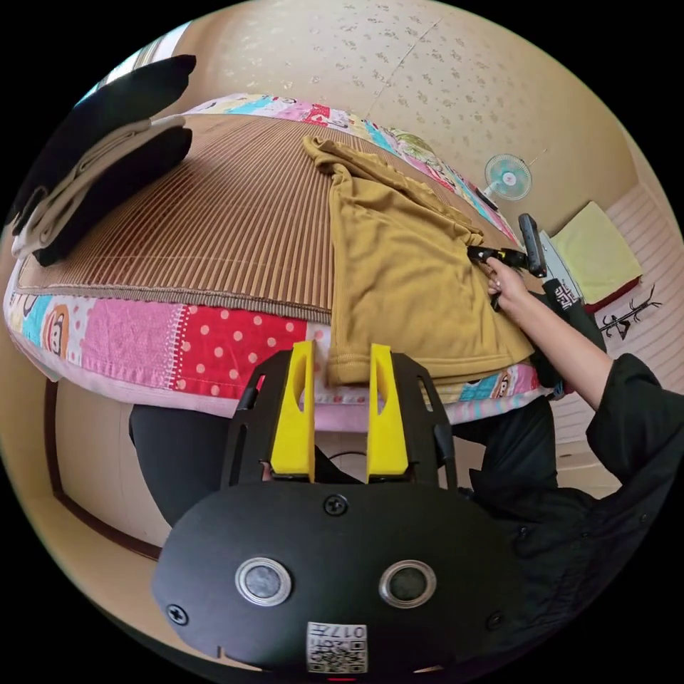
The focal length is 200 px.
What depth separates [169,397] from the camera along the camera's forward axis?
0.152 metres

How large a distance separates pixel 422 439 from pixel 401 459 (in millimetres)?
13

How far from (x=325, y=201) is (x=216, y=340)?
1.018ft

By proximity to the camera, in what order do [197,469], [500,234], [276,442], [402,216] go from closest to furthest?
[276,442]
[197,469]
[402,216]
[500,234]

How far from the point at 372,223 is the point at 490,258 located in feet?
1.031

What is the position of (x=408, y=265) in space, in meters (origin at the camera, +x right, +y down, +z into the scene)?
(0.111, -0.149, 0.325)

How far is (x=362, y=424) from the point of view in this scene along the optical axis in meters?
0.269

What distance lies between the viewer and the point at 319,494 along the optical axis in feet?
0.159

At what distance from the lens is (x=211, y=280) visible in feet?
0.609

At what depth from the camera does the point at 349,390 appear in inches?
9.65

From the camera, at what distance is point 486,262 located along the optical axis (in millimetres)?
397

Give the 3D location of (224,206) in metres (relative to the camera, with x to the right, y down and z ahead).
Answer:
(-0.184, -0.218, 0.226)

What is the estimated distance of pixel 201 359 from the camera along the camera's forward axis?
0.172 m

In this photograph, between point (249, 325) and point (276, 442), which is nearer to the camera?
point (276, 442)

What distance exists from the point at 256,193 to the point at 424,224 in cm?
36.1

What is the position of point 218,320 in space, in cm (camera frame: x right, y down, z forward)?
(-13.1, -3.1, 18.1)

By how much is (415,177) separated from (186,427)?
1.065m

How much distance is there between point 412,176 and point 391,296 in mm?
787

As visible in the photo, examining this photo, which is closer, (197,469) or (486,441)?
(197,469)

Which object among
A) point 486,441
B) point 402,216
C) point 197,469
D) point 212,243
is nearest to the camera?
point 197,469

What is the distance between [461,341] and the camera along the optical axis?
317 mm

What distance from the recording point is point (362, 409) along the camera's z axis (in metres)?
0.266

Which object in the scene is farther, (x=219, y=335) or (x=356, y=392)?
(x=356, y=392)
